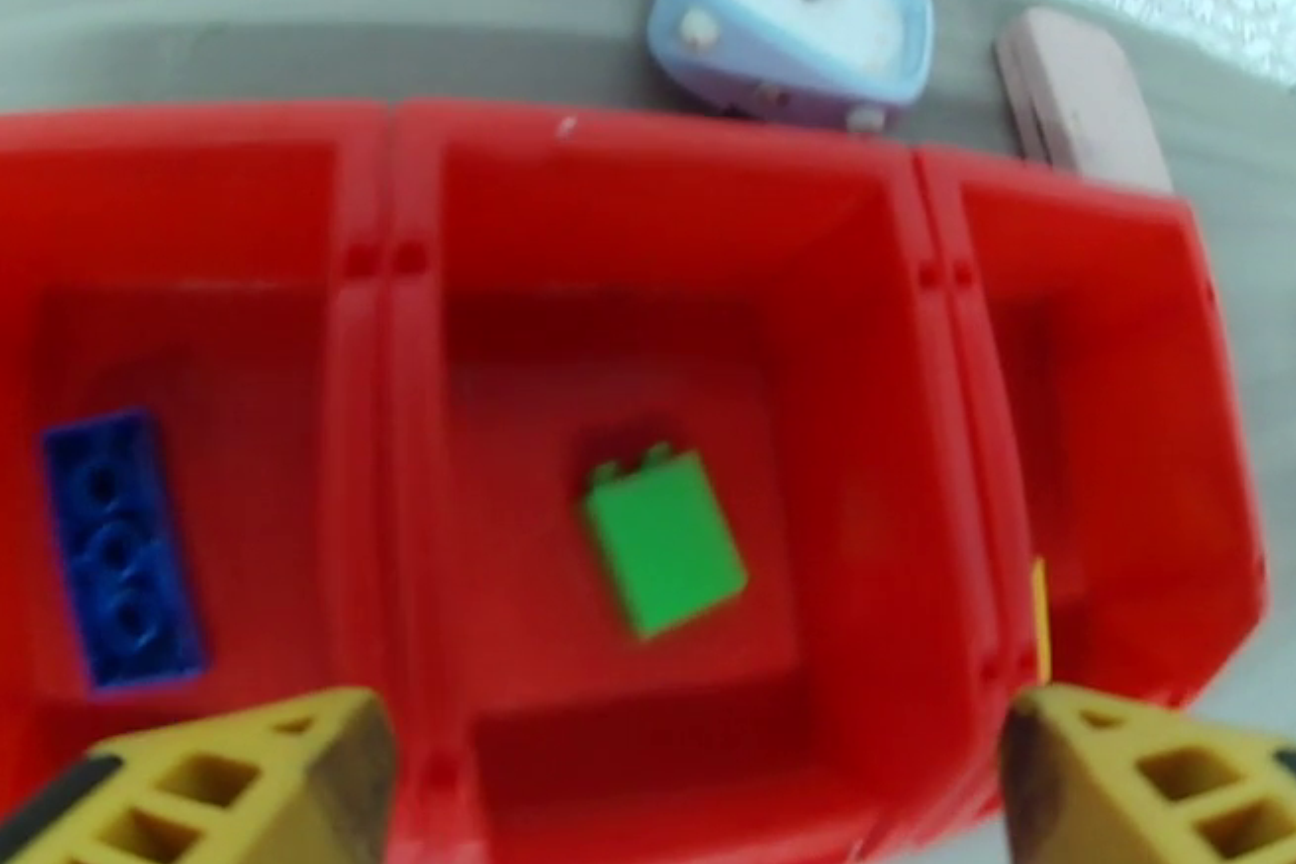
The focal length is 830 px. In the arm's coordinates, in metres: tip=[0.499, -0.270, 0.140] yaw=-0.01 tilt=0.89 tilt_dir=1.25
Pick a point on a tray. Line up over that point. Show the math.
Tray: pixel (424, 165)
Spot straight below the gripper: (520, 687)
Offset right in the image ≈ -0.038 m
Offset up in the image ≈ 0.096 m
Image right, in the arm's axes = (cos(yaw), sin(yaw)) = (cos(-0.01), sin(-0.01)) = (1.000, -0.010)
Image up, in the arm's axes = (-sin(yaw), cos(yaw)) = (0.010, 1.000)
Move = offset right × image right + offset up × image up = -0.038 × (1.000, -0.010) + 0.096 × (0.010, 1.000) = (-0.037, 0.096) m
New position = tip + move = (0.499, -0.270) + (-0.037, 0.096) = (0.462, -0.174) m
Length of the move = √((-0.037)² + 0.096²) = 0.103 m
Lined up before the move (within 0.02 m)? 0.103 ≥ 0.02, so no
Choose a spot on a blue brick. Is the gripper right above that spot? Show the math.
Blue brick: pixel (123, 550)
Spot straight below the gripper: (520, 687)
Offset right in the image ≈ -0.103 m
Offset up in the image ≈ 0.022 m
Image right, in the arm's axes = (cos(yaw), sin(yaw)) = (cos(-0.01), sin(-0.01)) = (1.000, -0.010)
Image up, in the arm's axes = (-sin(yaw), cos(yaw)) = (0.010, 1.000)
Move = offset right × image right + offset up × image up = -0.103 × (1.000, -0.010) + 0.022 × (0.010, 1.000) = (-0.103, 0.023) m
New position = tip + move = (0.499, -0.270) + (-0.103, 0.023) = (0.396, -0.247) m
Length of the move = √((-0.103)² + 0.023²) = 0.106 m
Lined up (within 0.02 m)? 0.106 ≥ 0.02, so no
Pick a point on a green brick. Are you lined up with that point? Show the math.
Green brick: pixel (663, 538)
Spot straight below the gripper: (520, 687)
Offset right in the image ≈ 0.033 m
Offset up in the image ≈ 0.040 m
Image right, in the arm's axes = (cos(yaw), sin(yaw)) = (cos(-0.01), sin(-0.01)) = (1.000, -0.010)
Image up, in the arm's axes = (-sin(yaw), cos(yaw)) = (0.010, 1.000)
Move = offset right × image right + offset up × image up = 0.033 × (1.000, -0.010) + 0.040 × (0.010, 1.000) = (0.033, 0.040) m
New position = tip + move = (0.499, -0.270) + (0.033, 0.040) = (0.532, -0.230) m
Length of the move = √(0.033² + 0.040²) = 0.052 m
Lined up (within 0.02 m)? 0.052 ≥ 0.02, so no
